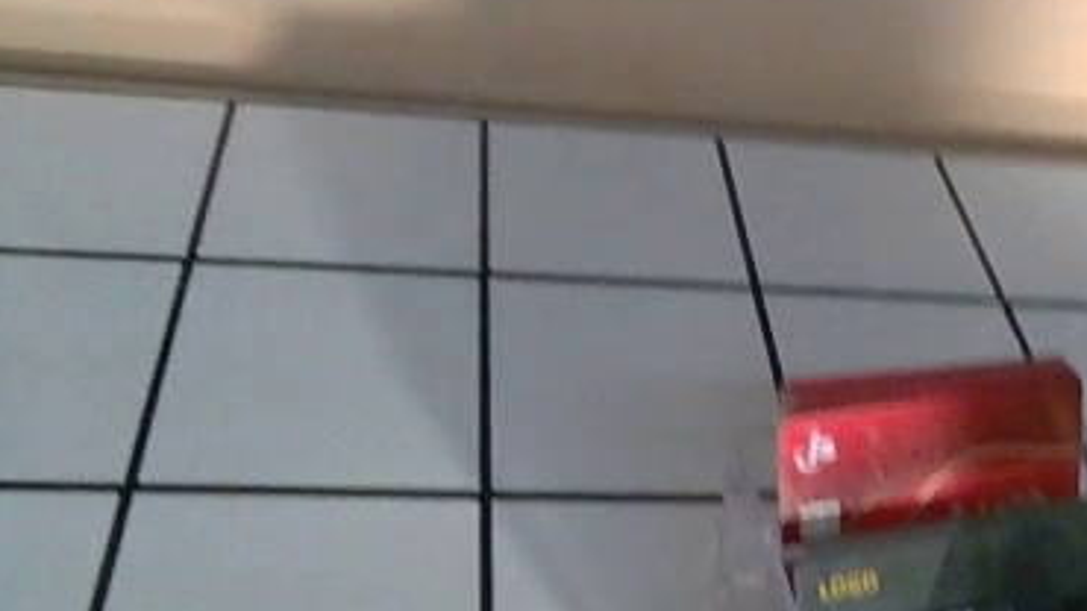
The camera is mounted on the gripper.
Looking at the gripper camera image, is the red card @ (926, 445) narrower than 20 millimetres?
No.
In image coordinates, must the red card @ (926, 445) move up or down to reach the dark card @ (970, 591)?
down
